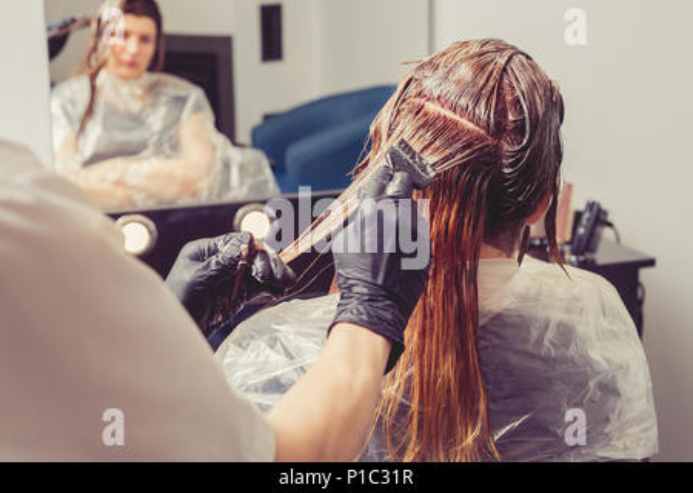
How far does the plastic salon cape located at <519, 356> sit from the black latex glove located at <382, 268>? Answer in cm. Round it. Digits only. 31
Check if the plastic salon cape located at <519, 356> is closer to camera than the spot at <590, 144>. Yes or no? yes
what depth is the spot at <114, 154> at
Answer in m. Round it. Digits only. 2.11
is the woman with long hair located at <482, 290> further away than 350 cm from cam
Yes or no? no
